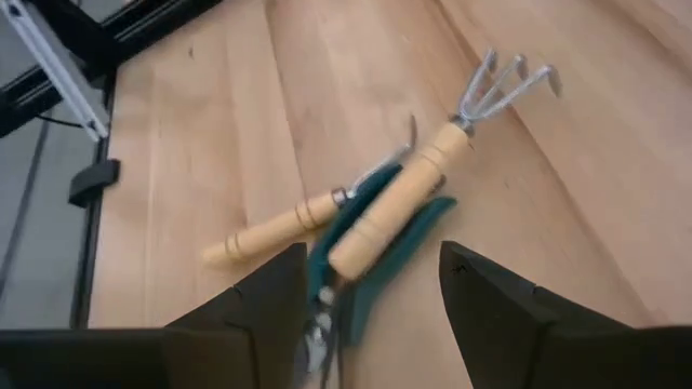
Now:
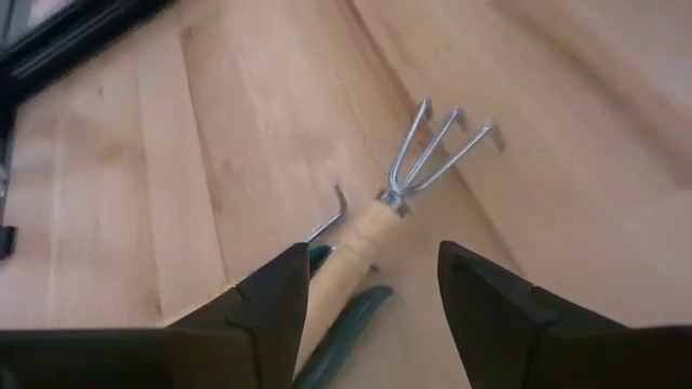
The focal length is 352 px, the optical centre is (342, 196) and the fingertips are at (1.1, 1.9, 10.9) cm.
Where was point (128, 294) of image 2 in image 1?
[218, 212]
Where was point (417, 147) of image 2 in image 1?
[479, 94]
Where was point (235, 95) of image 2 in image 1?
[315, 54]
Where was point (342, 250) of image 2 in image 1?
[419, 158]
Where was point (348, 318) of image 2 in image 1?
[420, 219]
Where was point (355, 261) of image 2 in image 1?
[430, 169]
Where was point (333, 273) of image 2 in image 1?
[411, 178]
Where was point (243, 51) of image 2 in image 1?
[323, 17]
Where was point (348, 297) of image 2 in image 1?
[420, 204]
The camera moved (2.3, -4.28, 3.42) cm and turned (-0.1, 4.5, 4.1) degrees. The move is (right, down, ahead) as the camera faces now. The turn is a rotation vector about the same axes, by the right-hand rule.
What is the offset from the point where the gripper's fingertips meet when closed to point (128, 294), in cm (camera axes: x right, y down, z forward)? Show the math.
Match in image 1: (218, 212)
Lens distortion: small
With the camera's turn undone = (218, 212) rotated by (0.1, -4.5, -4.1) degrees = (188, 222)
Disparity in y = 222 - 294 = -72 px
Pixels from centre = 222 - 196 = 26 px
Depth = (focal length * move down - pixels from centre * move ahead) / disparity = (352 * (-4.28) - 26 * 3.42) / (-72) = (-1506.56 - 88.92) / (-72) = -1595.48 / (-72) = 22.2 cm
Right of the camera ~ -13.7 cm
Down from the camera ~ 6.2 cm
Offset = (right, down, depth) - fingertips = (-13.7, 6.2, 22.2) - (1.1, 1.9, 10.9) = (-14.8, 4.3, 11.3) cm
Between the fingers? no
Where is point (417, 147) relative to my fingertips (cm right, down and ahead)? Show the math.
Match in image 1: (479, 94)
Lens distortion: small
With the camera's turn undone = (479, 94) rotated by (0.1, -4.5, -4.1) degrees = (441, 88)
Disparity in y = 88 - 147 = -59 px
Pixels from centre = 88 - 196 = -108 px
Depth = (focal length * move down - pixels from centre * move ahead) / disparity = (352 * (-4.28) - (-108) * 3.42) / (-59) = (-1506.56 - (-369.36)) / (-59) = -1137.2 / (-59) = 19.3 cm
Right of the camera = (x - centre x) * depth / focal length = (417 - 342) * 19.3 / 352 = 4.1 cm
Down from the camera = (y - centre y) * depth / focal length = (147 - 196) * 19.3 / 352 = -2.7 cm
Offset = (right, down, depth) - fingertips = (4.1, -2.7, 19.3) - (1.1, 1.9, 10.9) = (3.0, -4.6, 8.4) cm
Between the fingers? no
